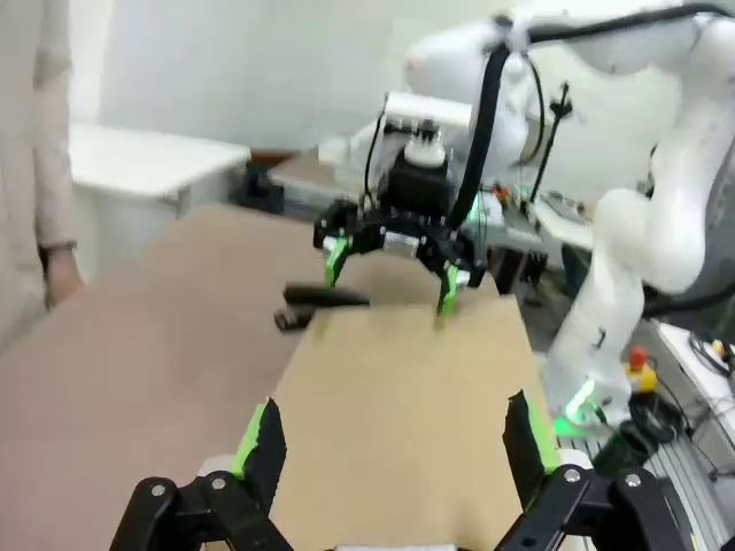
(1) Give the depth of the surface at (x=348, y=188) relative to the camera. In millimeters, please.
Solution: It's about 1628 mm away.
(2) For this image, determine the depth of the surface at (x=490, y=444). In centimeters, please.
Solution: Roughly 24.0 cm.
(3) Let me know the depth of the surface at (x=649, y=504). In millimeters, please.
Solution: The camera is 79 mm from the surface at (x=649, y=504).
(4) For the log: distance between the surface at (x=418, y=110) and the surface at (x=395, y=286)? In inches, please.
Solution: Looks like 13.8 in.
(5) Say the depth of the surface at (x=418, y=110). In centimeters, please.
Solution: It's about 33.9 cm away.
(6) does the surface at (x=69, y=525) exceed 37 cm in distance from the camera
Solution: no
